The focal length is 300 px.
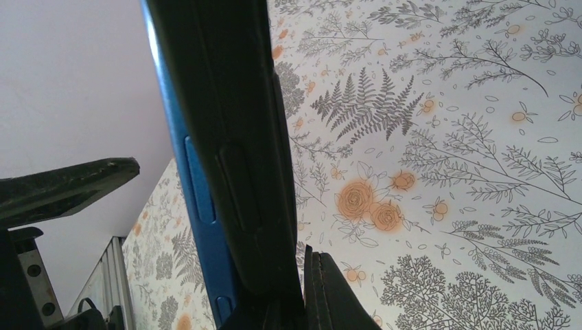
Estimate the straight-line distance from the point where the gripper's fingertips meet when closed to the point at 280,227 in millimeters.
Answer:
49

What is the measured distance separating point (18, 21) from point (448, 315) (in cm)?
73.2

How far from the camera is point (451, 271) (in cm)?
23.8

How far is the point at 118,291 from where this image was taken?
0.632 metres

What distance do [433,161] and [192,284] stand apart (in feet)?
1.318

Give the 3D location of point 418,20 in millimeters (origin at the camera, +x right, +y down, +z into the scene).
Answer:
(149, -172, 343)

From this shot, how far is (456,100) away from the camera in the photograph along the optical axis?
0.925 feet

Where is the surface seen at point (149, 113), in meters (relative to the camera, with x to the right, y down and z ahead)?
(-0.325, -0.122, 0.665)

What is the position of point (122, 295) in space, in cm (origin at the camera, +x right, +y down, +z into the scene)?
(-35.6, 26.7, 61.2)

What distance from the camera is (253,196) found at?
48 millimetres

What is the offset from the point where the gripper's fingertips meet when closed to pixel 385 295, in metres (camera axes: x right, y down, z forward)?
(0.083, 0.083, 0.172)

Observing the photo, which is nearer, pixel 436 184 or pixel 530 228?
pixel 530 228

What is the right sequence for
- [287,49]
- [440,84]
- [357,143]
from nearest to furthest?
[440,84] < [357,143] < [287,49]

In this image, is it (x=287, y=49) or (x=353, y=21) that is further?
(x=287, y=49)

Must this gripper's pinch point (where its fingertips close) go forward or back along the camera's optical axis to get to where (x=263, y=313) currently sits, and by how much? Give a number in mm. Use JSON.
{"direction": "back", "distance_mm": 33}

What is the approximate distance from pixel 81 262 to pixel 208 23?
93.3 centimetres

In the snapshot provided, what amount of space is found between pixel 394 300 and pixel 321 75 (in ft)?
1.000

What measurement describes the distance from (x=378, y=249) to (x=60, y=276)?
833mm

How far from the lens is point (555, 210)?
20.8 centimetres

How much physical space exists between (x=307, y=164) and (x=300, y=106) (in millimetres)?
99

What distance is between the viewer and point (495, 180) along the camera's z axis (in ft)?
0.783

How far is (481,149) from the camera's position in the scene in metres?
0.253

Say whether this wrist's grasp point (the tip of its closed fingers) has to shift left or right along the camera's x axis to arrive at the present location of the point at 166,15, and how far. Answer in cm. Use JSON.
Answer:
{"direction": "left", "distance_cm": 1.6}

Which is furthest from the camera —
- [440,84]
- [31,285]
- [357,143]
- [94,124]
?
[94,124]

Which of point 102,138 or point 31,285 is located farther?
point 102,138

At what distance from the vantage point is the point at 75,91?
57.3cm

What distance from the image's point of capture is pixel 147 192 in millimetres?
754
